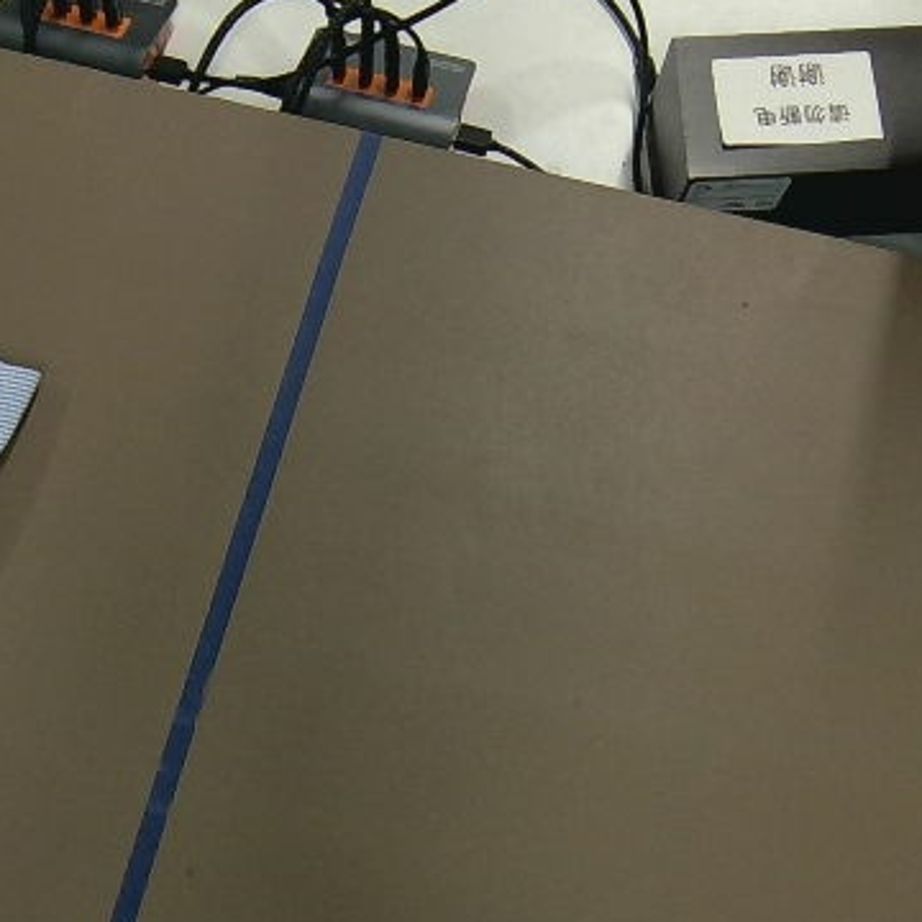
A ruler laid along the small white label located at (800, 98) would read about 7.8cm.
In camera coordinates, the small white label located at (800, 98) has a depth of 58.9cm.
